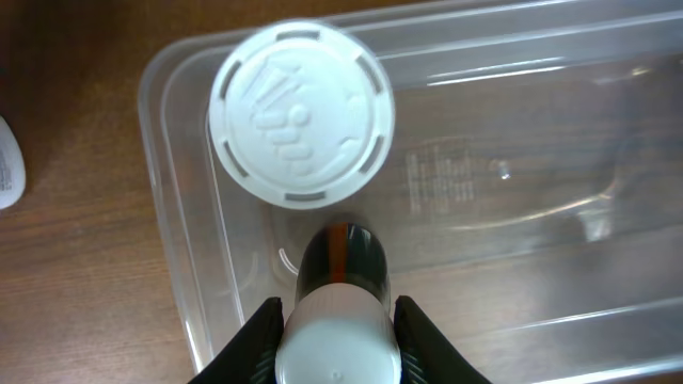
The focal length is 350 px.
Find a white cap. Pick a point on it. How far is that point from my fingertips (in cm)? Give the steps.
Where the fingertips would meet: pixel (338, 315), depth ≈ 9.5 cm
White cap: pixel (337, 350), depth ≈ 7.6 cm
Forward = object depth - fingertip depth = 7.6 - 9.5 = -1.9 cm
Right of the fingertips ≈ 0.0 cm
Down from the fingertips ≈ 0.1 cm
Distance = √(forward² + right² + down²) = √((-1.9)² + 0.0² + 0.1²) = 1.9 cm
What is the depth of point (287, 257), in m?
0.21
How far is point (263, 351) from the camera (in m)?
0.07
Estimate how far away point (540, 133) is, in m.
0.21
